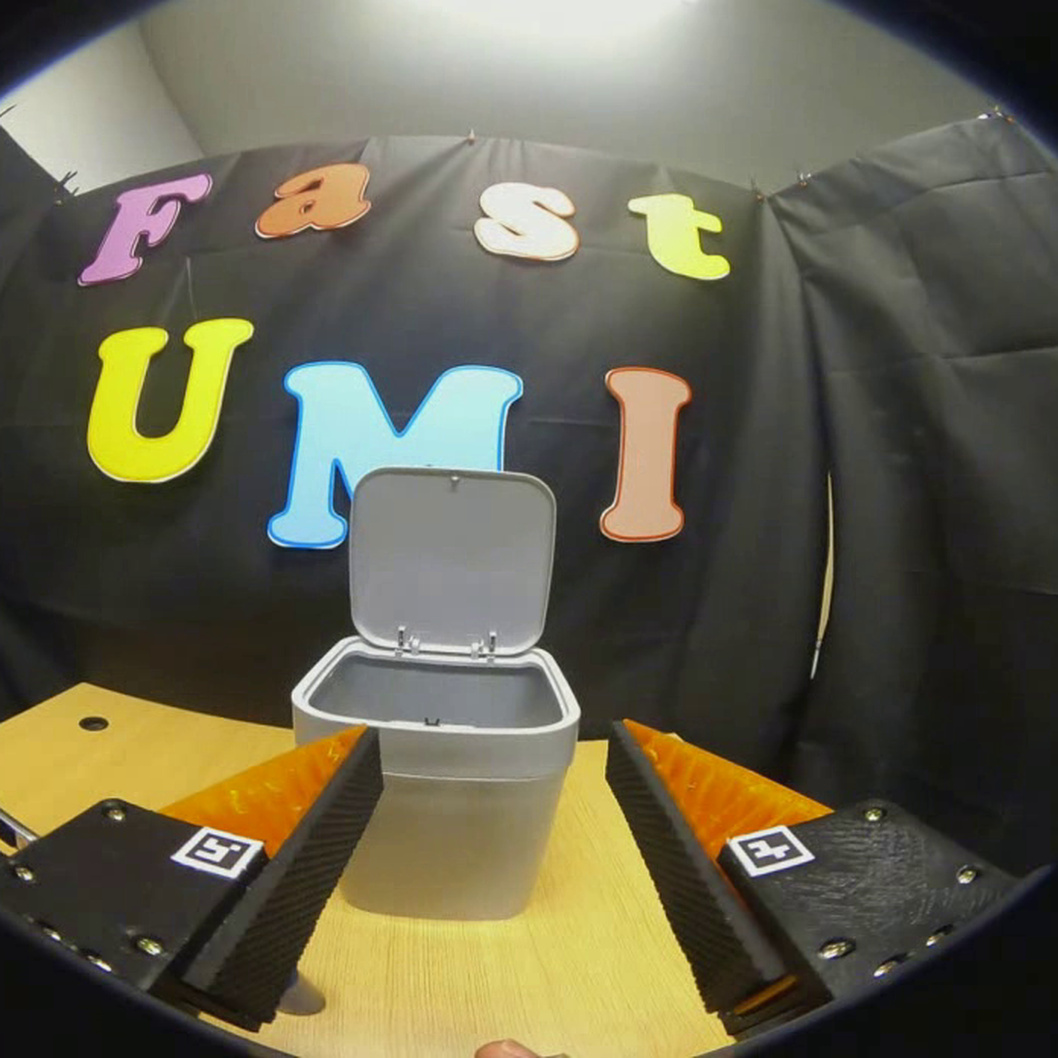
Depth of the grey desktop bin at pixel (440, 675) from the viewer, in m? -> around 0.449 m
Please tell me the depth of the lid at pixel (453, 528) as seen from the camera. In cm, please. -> around 43.4 cm
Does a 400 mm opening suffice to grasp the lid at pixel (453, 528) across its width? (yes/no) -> yes
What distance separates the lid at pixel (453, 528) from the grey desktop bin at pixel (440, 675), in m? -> around 0.164 m
